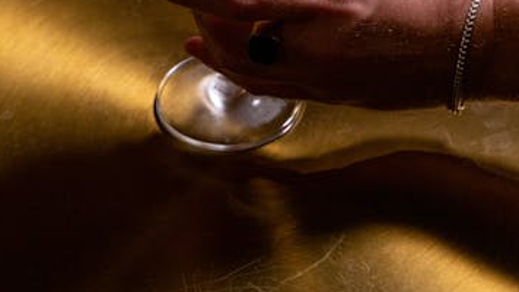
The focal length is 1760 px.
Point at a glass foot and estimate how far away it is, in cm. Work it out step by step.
Location: (219, 111)
Endpoints: (156, 95), (295, 126)
Size in pixels = √((295 - 156)² + (126 - 95)²) = 142 px
Actual size ≈ 6.8 cm
Distance = focal length · actual size / size in pixels = 1760 · 6.8 / 142 = 84.3 cm
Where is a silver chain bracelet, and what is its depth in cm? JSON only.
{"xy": [465, 45], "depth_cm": 80.8}
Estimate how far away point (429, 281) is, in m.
0.764
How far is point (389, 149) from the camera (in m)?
0.826
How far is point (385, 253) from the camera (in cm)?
77.6
